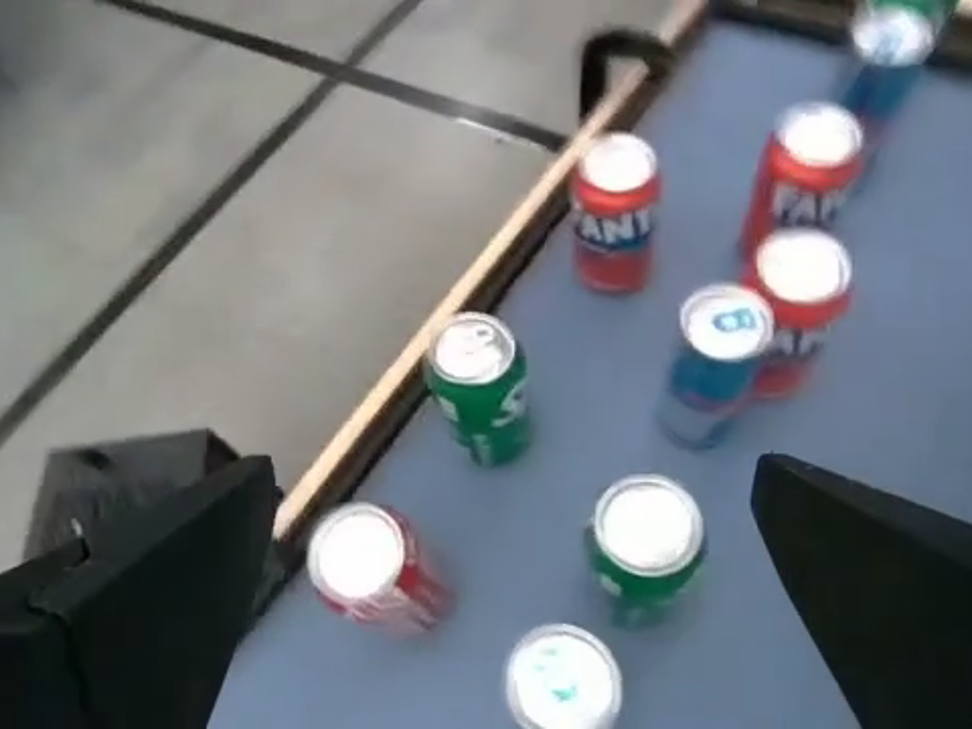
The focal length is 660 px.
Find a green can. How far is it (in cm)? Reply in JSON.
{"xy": [480, 385], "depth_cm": 41.1}
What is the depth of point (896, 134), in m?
0.59
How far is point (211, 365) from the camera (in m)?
1.64
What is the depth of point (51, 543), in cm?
83.8
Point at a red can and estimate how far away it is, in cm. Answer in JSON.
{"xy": [365, 563], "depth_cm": 37.0}
